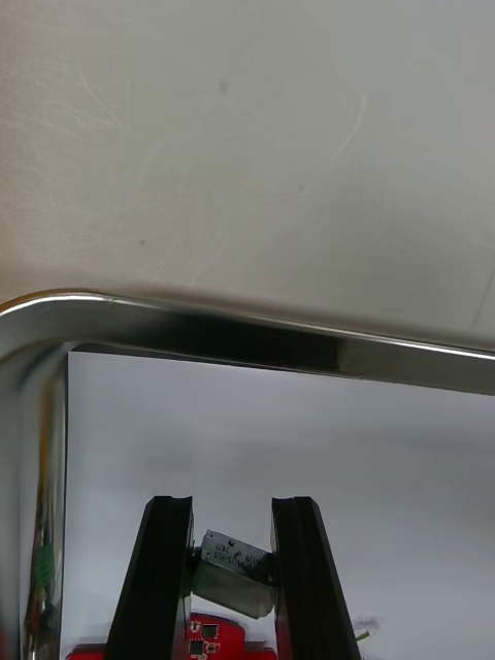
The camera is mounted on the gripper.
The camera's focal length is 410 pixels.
Q1. Quick one: point 288,493 nearer the lens than point 311,39?
A1. no

Q2. Distance of point 176,19 from the lens in centimetres? Leave out the unit.
A2. 10.1

Q3. Range to point 103,303 in centimetres? Leave out the unit.
A3. 8.9

Q4. How long would a straight line from point 103,303 to point 282,255 be in centimetres? Leave out the unit.
A4. 5.6

Q5. What's the spatial distance between point 93,277 and point 176,19 in centimetres? Leave out the unit.
A5. 7.2

Q6. How much distance separates the camera from point 282,255 in centimetres? Leave out the unit.
A6. 12.2

Q7. How far is point 93,277 from where the picture was taken in centimetres? Leave out the unit.
A7. 12.0

